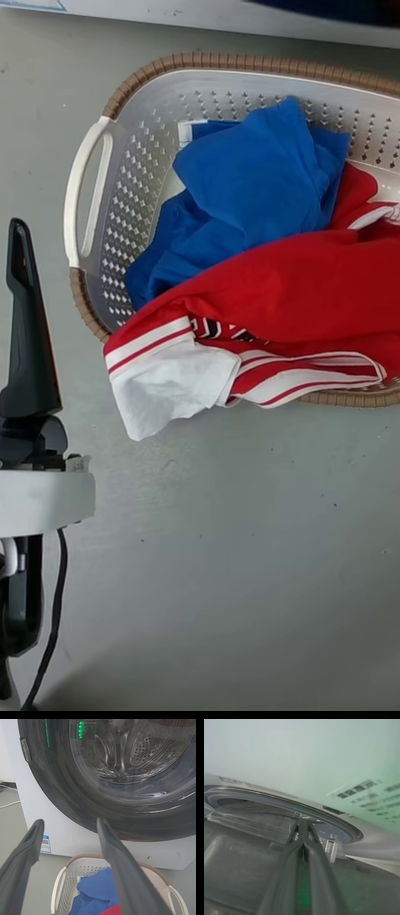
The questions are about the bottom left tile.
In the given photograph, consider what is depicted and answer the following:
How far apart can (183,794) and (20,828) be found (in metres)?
0.71

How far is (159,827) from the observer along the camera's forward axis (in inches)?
14.23

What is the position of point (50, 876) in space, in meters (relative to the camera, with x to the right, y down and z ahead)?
(-0.184, 0.233, 0.499)

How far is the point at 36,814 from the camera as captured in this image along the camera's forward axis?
40.3 cm

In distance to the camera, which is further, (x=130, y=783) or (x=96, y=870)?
(x=96, y=870)

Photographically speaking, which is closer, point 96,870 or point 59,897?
point 59,897

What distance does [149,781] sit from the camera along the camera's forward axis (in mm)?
381

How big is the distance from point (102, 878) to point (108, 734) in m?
0.39

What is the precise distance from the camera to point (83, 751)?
0.31 m

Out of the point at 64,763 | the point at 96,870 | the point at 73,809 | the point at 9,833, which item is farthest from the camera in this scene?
the point at 9,833

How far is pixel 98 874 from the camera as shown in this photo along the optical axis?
0.43 meters

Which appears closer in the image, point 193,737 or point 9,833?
point 193,737

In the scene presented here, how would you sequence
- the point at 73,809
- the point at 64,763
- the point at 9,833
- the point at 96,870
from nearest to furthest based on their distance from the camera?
the point at 64,763, the point at 73,809, the point at 96,870, the point at 9,833

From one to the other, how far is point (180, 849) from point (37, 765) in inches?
20.13

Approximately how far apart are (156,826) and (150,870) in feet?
0.49

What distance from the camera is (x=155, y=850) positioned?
0.50m

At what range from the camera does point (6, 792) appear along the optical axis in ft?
3.02

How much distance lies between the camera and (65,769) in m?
0.30

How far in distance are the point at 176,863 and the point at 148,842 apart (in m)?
0.18

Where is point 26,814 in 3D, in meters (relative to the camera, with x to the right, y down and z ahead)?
(-0.234, -0.010, 0.405)

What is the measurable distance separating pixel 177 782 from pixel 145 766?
85mm

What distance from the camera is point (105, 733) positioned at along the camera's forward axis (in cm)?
30.5

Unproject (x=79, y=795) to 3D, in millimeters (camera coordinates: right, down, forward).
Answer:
(-46, -53, 329)
